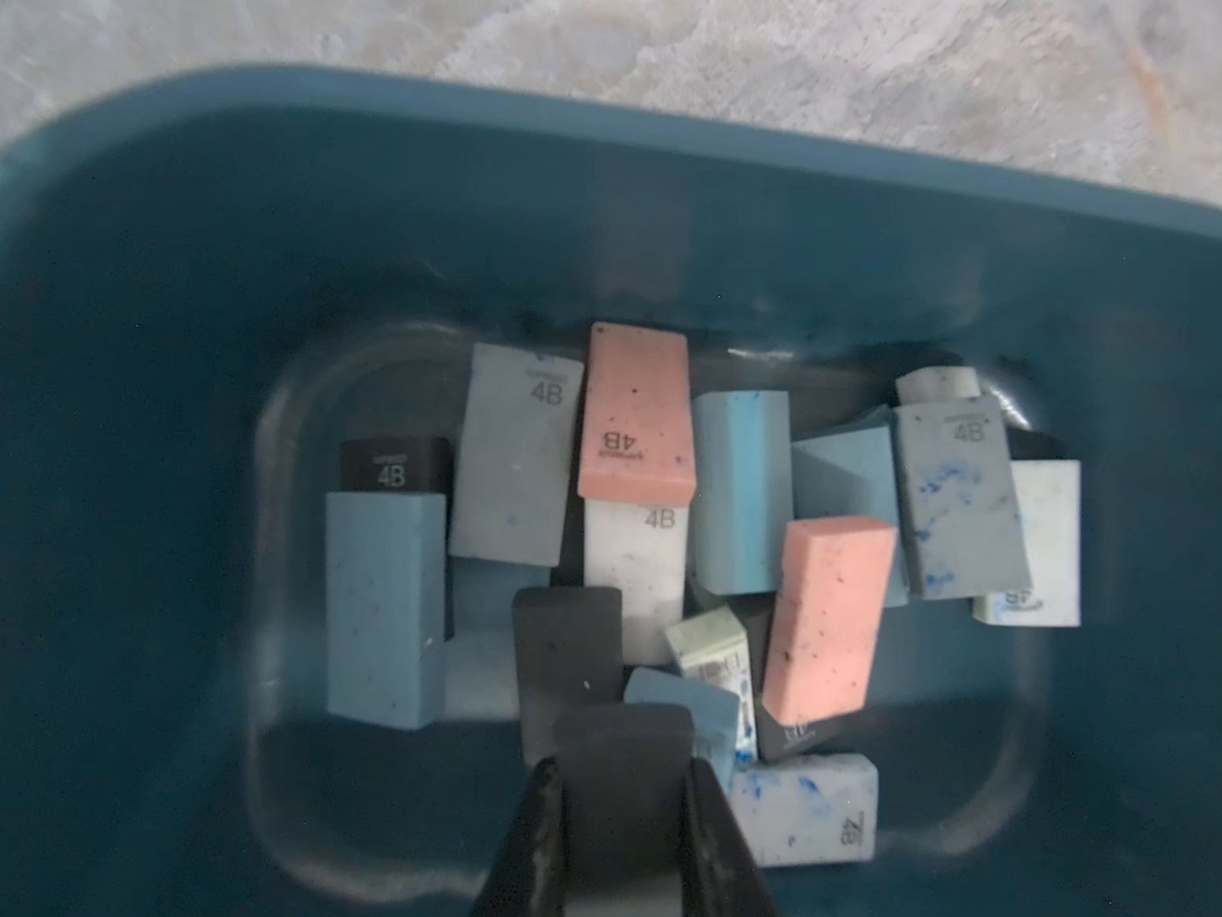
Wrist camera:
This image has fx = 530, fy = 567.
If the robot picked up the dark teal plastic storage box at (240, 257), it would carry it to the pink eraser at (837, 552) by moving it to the right in the frame.
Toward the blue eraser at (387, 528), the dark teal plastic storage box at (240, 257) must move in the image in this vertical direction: down.
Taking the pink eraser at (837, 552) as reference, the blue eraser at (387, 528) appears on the left side in the photo.
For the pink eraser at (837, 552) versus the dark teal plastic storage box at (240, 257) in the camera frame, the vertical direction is down.
